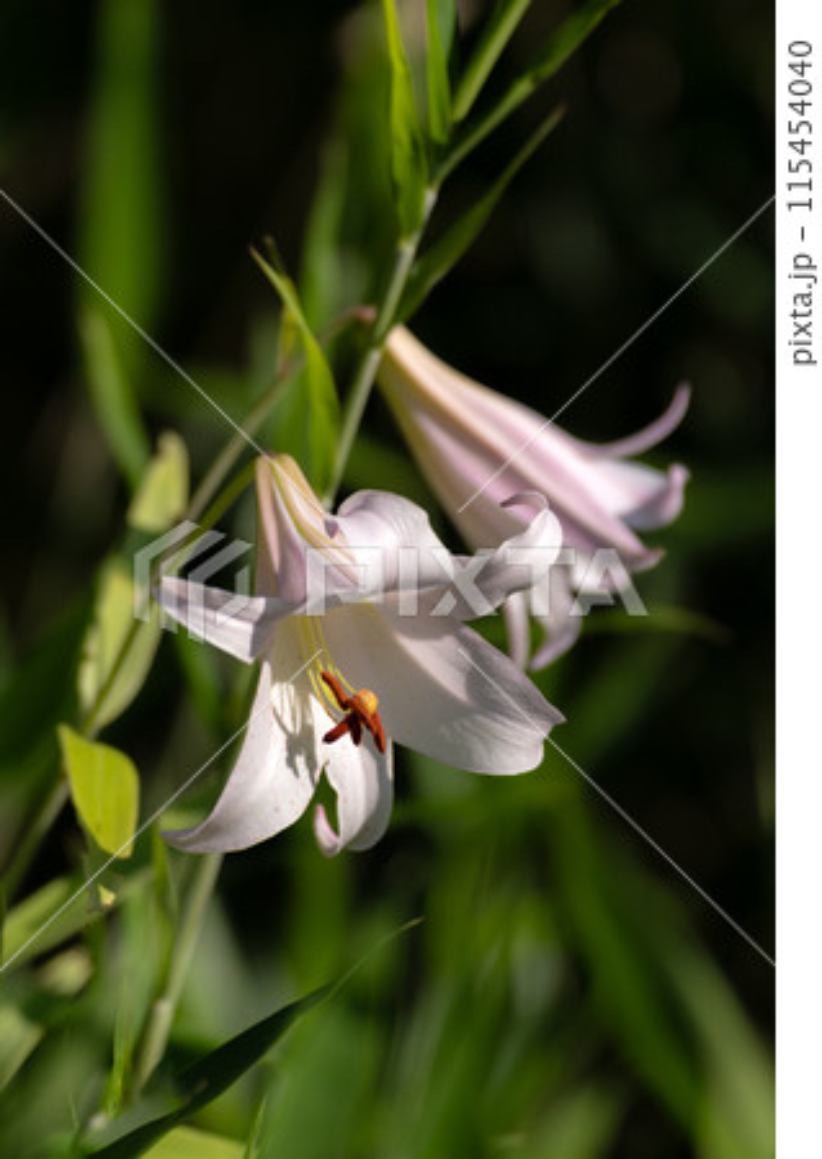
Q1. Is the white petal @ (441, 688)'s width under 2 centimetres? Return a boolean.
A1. False

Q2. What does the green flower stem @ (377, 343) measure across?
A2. 0.4 centimetres.

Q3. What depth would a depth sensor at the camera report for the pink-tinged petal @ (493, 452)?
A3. 74.9 centimetres.

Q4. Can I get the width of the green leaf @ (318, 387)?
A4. 1.4 centimetres.

